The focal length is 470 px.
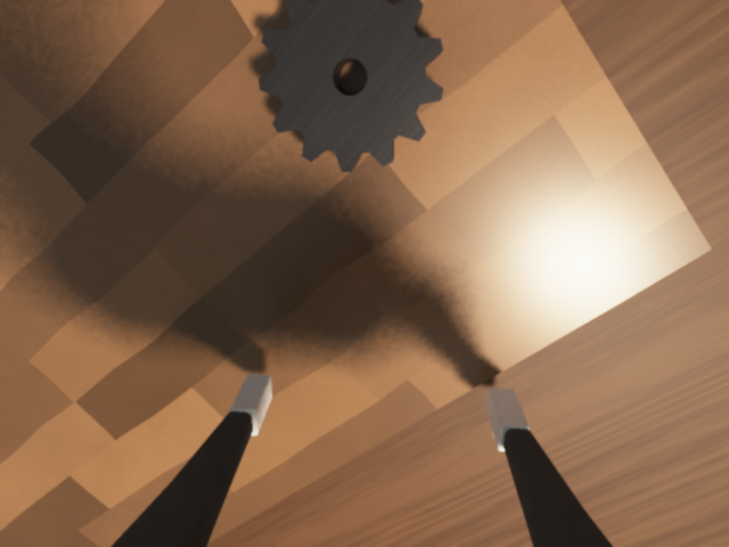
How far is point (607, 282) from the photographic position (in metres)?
0.135

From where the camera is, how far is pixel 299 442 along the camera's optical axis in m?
0.166

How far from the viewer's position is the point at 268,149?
0.130 meters

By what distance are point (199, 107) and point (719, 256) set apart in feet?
0.492

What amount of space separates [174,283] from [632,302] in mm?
139

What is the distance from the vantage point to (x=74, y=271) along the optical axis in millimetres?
150

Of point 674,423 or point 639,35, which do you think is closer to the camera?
point 639,35

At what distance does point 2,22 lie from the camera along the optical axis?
12.4 cm

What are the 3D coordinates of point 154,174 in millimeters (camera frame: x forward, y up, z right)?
(136, 28, -61)

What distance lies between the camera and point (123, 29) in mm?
122

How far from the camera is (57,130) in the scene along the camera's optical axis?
0.134 meters

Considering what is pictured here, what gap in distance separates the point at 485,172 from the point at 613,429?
97mm

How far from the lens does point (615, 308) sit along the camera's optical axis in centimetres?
14.0

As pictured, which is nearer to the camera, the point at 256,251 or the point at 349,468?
the point at 256,251

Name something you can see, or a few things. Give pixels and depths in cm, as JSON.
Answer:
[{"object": "gear", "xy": [322, 65], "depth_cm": 11.0}]

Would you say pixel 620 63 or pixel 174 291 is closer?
pixel 620 63

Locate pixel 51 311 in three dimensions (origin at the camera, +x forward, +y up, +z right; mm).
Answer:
(156, -13, -104)

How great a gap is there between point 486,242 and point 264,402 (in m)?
0.080
